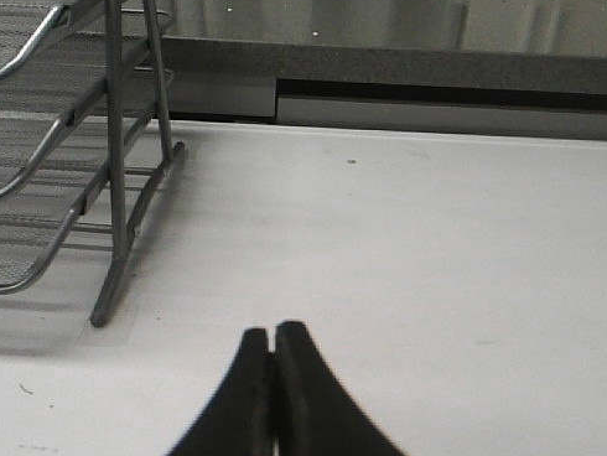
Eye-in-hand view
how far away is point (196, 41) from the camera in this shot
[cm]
Around 63.5cm.
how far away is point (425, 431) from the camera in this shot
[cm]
Around 33.1cm.
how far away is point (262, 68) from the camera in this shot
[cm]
Around 64.8cm.
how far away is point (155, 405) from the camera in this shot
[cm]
Around 33.2cm.
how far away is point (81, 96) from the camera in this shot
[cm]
Around 35.2cm.
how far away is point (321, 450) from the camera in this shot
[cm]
Around 7.3cm.
